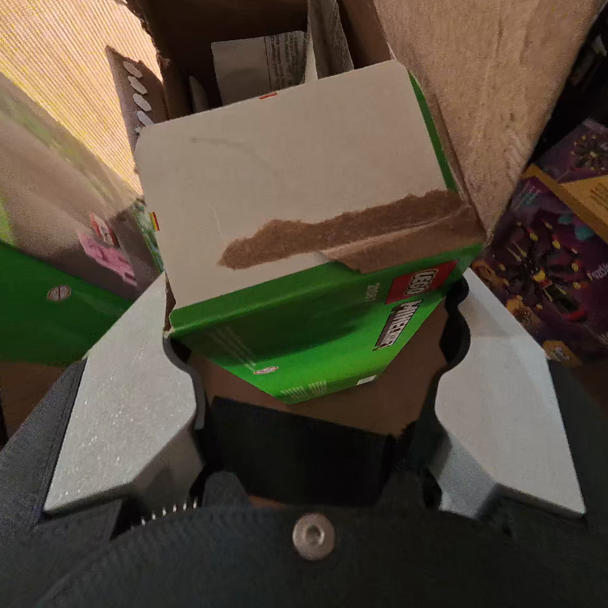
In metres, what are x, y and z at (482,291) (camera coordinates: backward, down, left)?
(-0.108, -0.004, -0.057)

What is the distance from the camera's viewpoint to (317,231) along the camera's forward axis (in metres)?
0.087

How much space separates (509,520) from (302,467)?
28.2 centimetres

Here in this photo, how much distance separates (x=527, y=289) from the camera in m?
0.294

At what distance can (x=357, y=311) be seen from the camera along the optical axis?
0.105m

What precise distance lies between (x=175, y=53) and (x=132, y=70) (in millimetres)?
71

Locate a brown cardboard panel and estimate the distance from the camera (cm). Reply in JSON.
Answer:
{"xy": [484, 20], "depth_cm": 6.8}

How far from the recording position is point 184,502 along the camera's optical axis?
0.073 meters

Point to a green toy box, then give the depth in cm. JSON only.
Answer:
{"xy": [284, 189], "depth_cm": 8.9}

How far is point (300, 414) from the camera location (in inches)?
12.88

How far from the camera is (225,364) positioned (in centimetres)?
12.0

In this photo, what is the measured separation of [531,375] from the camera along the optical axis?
0.256ft

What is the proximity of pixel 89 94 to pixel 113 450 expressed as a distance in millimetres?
398

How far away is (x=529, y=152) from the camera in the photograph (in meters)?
0.064

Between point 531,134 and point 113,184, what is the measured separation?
14.93 inches

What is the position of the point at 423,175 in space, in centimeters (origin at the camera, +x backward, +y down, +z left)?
(-8.7, -3.3, -3.1)
